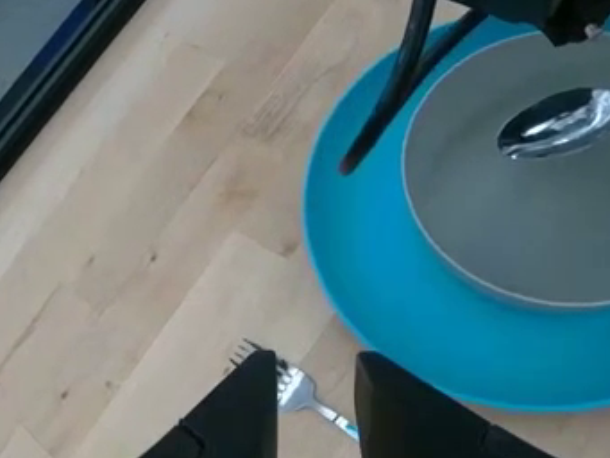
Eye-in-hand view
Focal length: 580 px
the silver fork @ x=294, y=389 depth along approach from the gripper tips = 20.9 centimetres
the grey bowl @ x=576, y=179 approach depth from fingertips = 24.0 centimetres
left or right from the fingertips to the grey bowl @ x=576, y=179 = right
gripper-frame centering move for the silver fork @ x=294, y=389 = 0.6 centimetres to the right / 12.4 centimetres down
